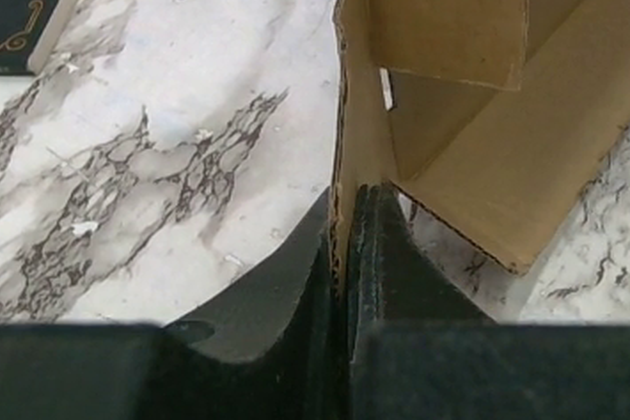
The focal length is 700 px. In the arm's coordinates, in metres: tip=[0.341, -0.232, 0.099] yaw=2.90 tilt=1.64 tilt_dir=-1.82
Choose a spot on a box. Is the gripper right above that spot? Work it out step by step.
Box: at (526, 4)
Where the gripper would land: (377, 373)
Gap right in the image ≈ 0.040 m
Gap up in the image ≈ 0.039 m
Image right, in the arm's axes = (cos(yaw), sin(yaw)) = (cos(2.90), sin(2.90)) = (-0.971, 0.239)
Image up, in the arm's axes = (-sin(yaw), cos(yaw)) = (-0.239, -0.971)
Move = gap right × image right + gap up × image up = 0.040 × (-0.971, 0.239) + 0.039 × (-0.239, -0.971) = (-0.048, -0.028) m
Goal = tip + move = (0.341, -0.232) + (-0.048, -0.028) = (0.293, -0.260) m
Length of the move = √((-0.048)² + (-0.028)²) = 0.056 m
Lined up (within 0.02 m)? 0.056 ≥ 0.02, so no
